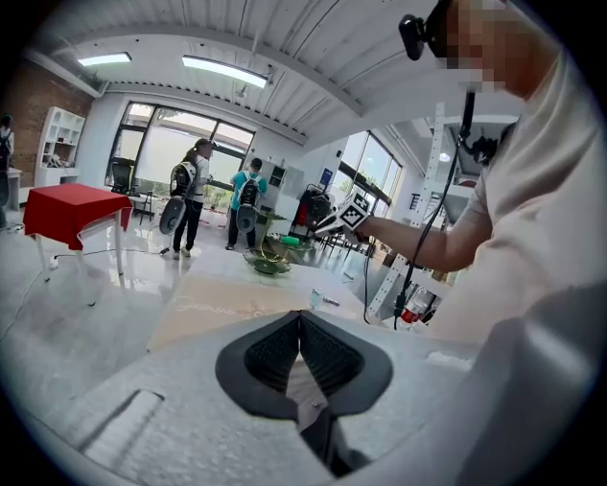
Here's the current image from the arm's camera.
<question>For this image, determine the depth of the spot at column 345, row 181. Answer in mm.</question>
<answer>4324 mm</answer>
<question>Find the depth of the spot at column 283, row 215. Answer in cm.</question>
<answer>320.6 cm</answer>
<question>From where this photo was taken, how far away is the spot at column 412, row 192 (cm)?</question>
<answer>553.8 cm</answer>
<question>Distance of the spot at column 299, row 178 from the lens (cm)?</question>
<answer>325.9 cm</answer>
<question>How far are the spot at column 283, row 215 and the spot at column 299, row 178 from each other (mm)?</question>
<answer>970 mm</answer>
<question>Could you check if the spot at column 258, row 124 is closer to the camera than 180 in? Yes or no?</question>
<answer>yes</answer>
